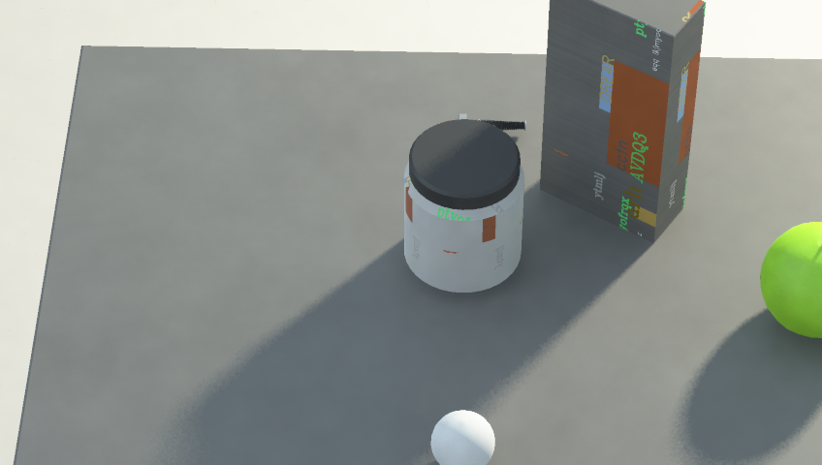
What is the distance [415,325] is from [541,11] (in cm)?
122.8

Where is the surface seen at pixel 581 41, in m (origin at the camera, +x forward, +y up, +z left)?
(1.729, 0.123, -0.110)

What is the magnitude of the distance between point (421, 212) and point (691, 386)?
0.21 meters

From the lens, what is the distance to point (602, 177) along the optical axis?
5.910 ft

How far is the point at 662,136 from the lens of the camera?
174.1 centimetres

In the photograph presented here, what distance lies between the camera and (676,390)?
172.4cm

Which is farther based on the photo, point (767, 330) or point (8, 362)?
point (8, 362)

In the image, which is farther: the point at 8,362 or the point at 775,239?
the point at 8,362

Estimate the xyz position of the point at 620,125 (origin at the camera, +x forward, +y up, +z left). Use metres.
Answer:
(1.758, 0.070, -0.137)

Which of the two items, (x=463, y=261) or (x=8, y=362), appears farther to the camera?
(x=8, y=362)

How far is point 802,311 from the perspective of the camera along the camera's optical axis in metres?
1.72

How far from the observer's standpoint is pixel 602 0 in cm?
170.0

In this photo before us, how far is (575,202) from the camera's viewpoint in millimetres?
1835

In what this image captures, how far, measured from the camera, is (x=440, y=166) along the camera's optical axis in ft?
5.68

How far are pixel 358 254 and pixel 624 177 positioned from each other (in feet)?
0.61

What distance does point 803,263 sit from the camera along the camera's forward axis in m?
1.71
